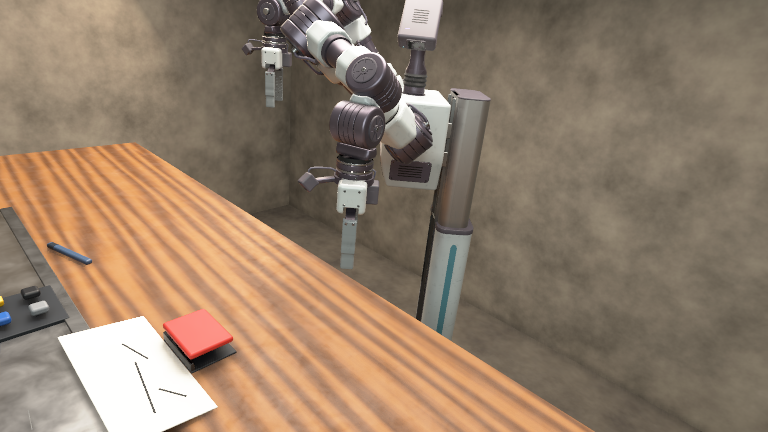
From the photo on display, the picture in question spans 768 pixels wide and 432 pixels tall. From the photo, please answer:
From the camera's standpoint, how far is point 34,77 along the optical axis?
2293mm

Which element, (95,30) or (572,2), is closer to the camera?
(572,2)

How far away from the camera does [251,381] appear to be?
0.81 meters

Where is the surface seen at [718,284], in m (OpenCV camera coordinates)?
(1.308, 0.268, 1.766)

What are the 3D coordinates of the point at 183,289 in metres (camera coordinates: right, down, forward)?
(-0.467, 0.171, 1.052)

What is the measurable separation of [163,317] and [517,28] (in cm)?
191.3

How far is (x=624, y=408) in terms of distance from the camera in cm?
200.5

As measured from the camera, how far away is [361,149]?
743 mm

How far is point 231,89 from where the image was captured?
306.8cm

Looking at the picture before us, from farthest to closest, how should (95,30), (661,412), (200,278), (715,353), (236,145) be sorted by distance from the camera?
(236,145)
(95,30)
(661,412)
(715,353)
(200,278)

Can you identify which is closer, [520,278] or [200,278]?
[200,278]

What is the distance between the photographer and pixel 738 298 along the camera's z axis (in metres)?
1.73

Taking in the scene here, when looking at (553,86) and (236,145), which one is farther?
(236,145)

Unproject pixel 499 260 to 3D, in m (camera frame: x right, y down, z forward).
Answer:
(0.626, 0.241, 2.447)

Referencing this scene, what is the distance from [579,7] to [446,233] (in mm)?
1248

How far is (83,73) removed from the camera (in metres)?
2.44

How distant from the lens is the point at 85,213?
1.36 m

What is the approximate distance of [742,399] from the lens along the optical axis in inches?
70.70

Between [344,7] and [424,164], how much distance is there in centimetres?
51.8

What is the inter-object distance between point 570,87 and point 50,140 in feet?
8.72

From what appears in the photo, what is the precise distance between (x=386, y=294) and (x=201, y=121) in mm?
1672

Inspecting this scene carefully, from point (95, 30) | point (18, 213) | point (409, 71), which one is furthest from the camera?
point (95, 30)

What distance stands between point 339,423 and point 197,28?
8.992ft
